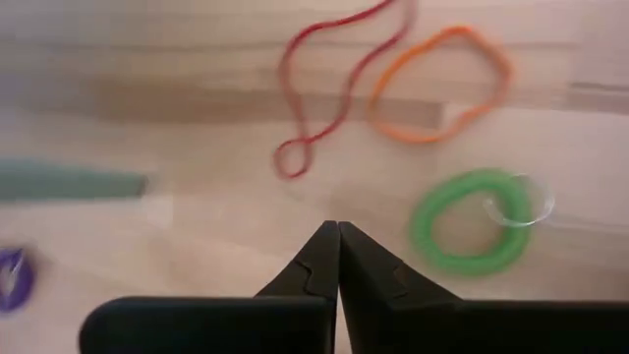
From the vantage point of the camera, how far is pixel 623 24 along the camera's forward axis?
0.131 meters

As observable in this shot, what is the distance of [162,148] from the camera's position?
0.207 m

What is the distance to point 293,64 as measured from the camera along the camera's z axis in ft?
0.583

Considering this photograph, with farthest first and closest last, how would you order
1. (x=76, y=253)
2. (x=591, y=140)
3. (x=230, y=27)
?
1. (x=76, y=253)
2. (x=230, y=27)
3. (x=591, y=140)

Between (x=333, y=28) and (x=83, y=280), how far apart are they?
0.247 m

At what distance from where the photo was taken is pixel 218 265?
19.5cm

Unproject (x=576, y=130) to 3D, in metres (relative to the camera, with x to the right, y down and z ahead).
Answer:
(0.115, -0.021, 0.137)

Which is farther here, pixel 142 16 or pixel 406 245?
pixel 142 16

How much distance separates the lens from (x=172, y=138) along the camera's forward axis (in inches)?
8.06

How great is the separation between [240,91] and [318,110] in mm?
51

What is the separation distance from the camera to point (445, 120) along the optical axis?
0.504 feet

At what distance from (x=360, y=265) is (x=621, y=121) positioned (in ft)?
0.454

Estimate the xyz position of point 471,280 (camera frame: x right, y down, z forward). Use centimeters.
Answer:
(7.5, 4.8, 14.9)

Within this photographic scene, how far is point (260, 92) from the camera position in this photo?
18.4 centimetres

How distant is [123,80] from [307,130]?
14.0 cm

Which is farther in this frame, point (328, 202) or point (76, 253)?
point (76, 253)

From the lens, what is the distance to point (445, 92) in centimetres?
15.3
